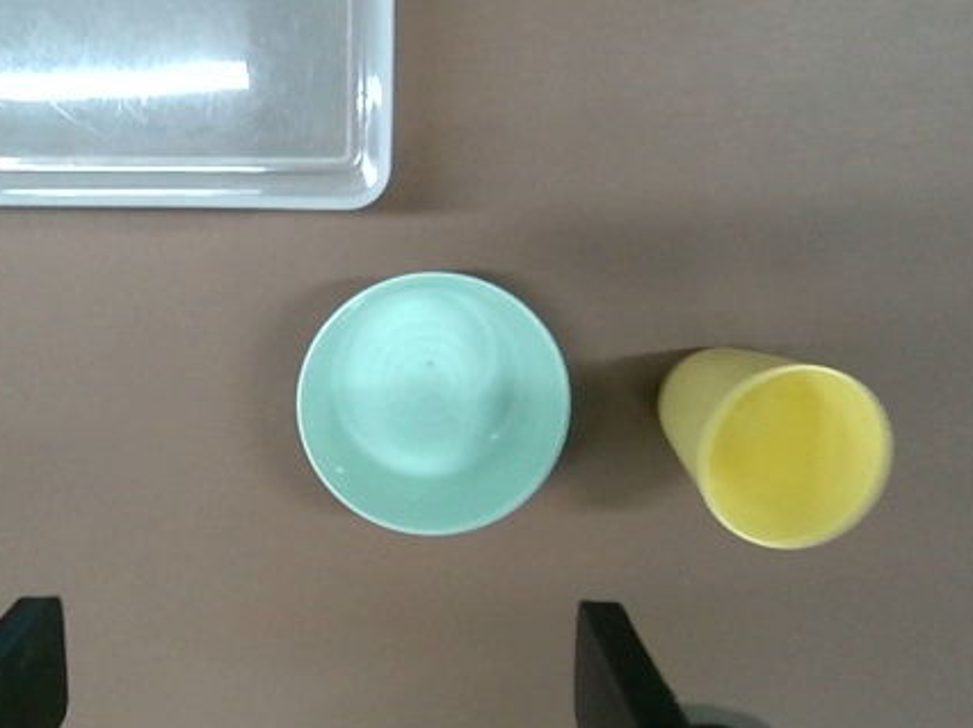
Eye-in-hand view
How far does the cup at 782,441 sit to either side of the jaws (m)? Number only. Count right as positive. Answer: 0.191
